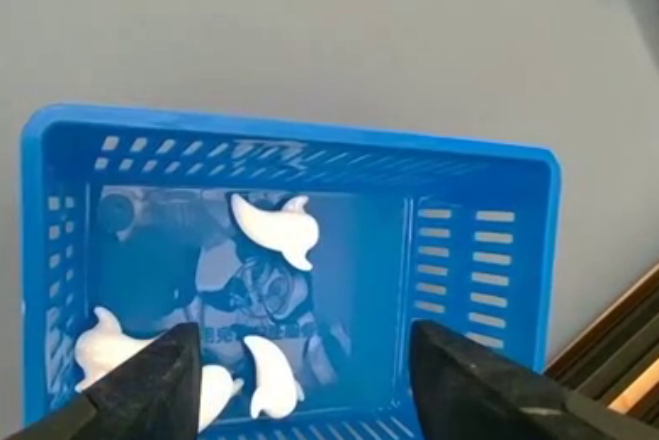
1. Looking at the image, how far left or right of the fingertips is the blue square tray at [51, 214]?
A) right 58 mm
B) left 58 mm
B)
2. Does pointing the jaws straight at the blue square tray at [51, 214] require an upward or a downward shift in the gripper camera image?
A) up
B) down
A)
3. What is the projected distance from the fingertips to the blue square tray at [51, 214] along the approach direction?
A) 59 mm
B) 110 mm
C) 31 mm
C)
